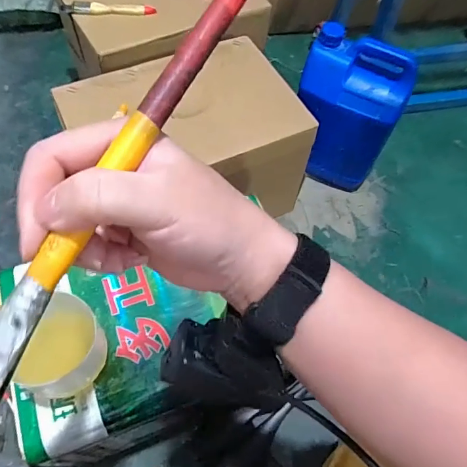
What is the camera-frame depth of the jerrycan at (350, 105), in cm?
78.6
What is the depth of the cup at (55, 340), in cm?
42.5
